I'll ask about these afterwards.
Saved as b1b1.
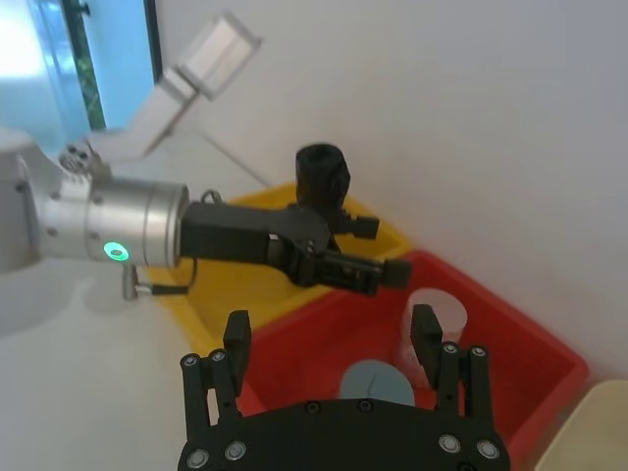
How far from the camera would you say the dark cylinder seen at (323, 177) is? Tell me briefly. 343 millimeters.
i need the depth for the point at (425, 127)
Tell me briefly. Close to 376 millimeters.
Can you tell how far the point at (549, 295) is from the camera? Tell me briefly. The depth is 333 millimeters.
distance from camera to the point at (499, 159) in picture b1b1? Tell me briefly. That's 329 millimeters.
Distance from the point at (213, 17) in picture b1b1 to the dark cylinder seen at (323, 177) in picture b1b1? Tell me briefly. Roughly 424 millimeters in a straight line.
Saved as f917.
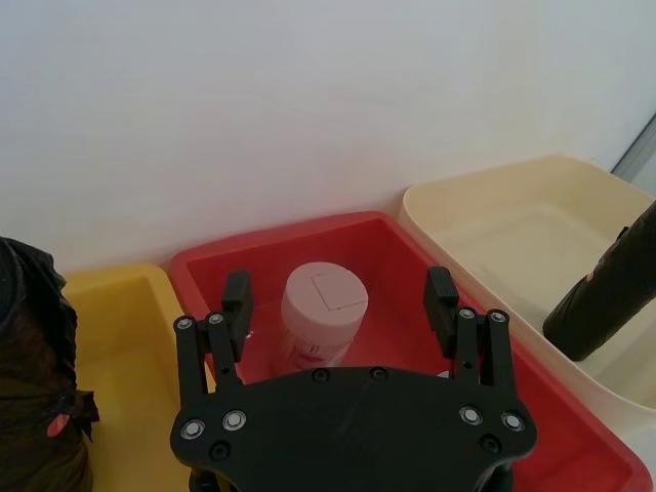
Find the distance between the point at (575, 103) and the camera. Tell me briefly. About 496 millimeters from the camera.
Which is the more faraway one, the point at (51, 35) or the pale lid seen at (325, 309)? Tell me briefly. The pale lid seen at (325, 309) is deeper.
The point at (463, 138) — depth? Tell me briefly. It's roughly 400 millimeters from the lens.
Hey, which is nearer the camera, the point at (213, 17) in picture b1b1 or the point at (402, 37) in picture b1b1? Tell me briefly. The point at (402, 37) in picture b1b1 is closer to the camera.
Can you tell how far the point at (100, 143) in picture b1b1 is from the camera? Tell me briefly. The depth is 223 millimeters.
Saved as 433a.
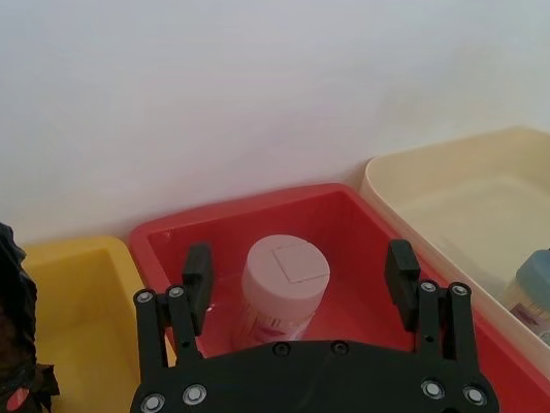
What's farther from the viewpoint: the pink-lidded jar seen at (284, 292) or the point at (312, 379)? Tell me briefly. It would be the pink-lidded jar seen at (284, 292).
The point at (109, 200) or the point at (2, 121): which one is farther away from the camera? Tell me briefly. The point at (109, 200) is the more distant one.
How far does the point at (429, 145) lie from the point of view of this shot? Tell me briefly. The camera is 444 millimeters from the point at (429, 145).
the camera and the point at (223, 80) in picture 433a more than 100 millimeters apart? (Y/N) Y
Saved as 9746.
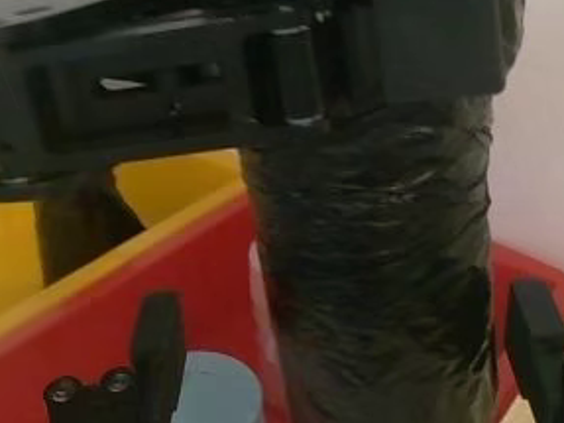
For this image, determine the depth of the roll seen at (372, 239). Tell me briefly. Roughly 129 millimeters.
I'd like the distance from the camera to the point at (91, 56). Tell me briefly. Approximately 128 millimeters.
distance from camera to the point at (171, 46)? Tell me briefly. That's 123 millimeters.
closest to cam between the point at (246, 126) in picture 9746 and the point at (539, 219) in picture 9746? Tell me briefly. The point at (246, 126) in picture 9746 is nearer the lens.
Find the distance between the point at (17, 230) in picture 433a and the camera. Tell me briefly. The camera is 210 millimeters from the point at (17, 230) in picture 433a.
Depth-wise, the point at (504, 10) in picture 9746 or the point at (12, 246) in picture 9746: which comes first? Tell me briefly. The point at (504, 10) in picture 9746 is nearer.
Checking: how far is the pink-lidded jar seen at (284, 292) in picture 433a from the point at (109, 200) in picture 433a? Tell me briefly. About 112 millimeters apart.
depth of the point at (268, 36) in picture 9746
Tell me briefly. Depth: 118 millimeters.
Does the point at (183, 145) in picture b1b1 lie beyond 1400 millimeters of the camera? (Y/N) N
